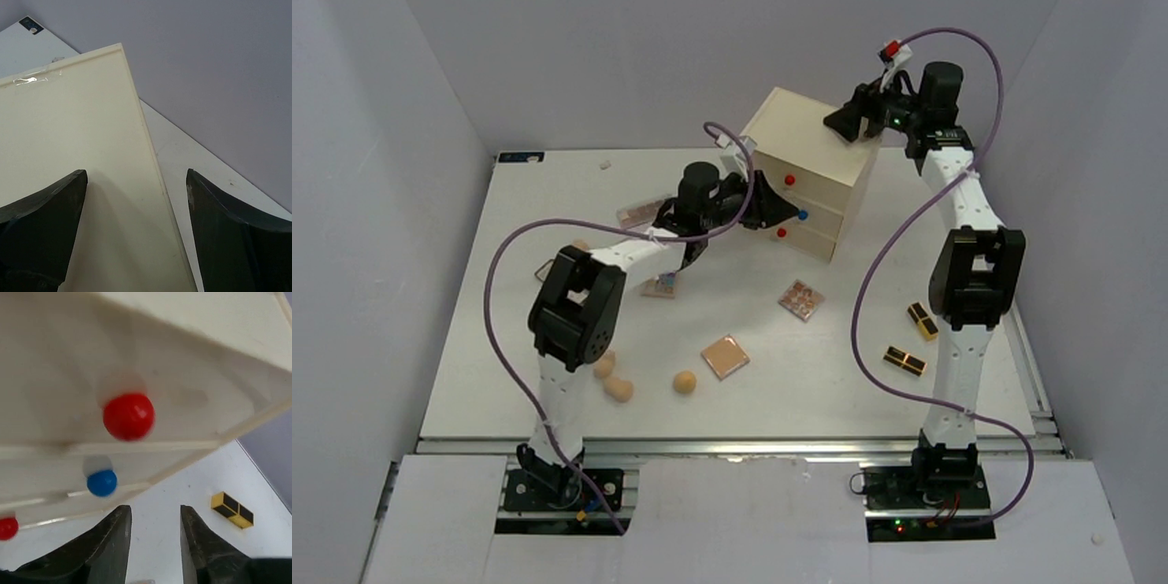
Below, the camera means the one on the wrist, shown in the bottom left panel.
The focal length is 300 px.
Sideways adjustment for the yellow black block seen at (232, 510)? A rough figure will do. Right by 10 cm.
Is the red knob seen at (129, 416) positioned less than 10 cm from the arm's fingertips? Yes.
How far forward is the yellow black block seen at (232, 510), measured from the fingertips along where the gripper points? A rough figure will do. 17 cm.
